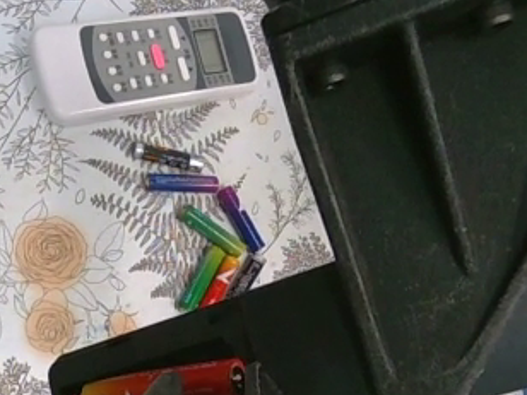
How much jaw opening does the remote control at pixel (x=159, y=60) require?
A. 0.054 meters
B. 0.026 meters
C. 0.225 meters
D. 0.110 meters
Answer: A
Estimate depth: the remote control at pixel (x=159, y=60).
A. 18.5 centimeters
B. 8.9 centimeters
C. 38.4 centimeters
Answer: C
